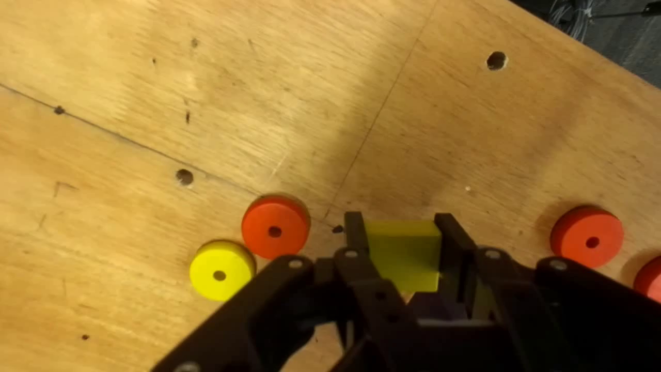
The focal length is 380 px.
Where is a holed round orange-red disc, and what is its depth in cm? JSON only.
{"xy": [264, 227], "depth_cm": 19.9}
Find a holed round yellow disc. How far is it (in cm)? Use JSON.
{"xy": [222, 261], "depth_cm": 20.7}
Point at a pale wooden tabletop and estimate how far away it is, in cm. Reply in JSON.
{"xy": [128, 62], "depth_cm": 17.8}
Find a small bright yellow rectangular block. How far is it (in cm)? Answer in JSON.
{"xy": [404, 252], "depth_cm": 15.3}
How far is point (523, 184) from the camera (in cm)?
20.1
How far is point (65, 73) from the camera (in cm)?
18.0
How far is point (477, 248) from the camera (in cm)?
13.3
